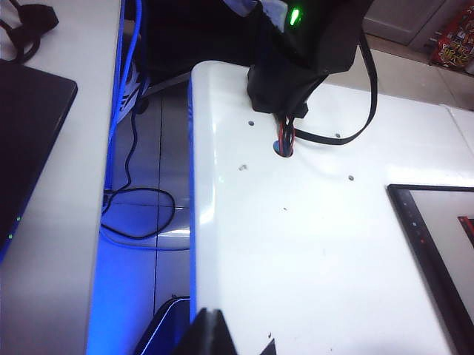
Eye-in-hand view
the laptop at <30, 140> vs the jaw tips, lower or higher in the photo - higher
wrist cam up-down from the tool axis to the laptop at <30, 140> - 1.6cm up
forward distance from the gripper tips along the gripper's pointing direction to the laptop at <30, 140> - 8.7cm
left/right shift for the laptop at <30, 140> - 9.5cm to the left
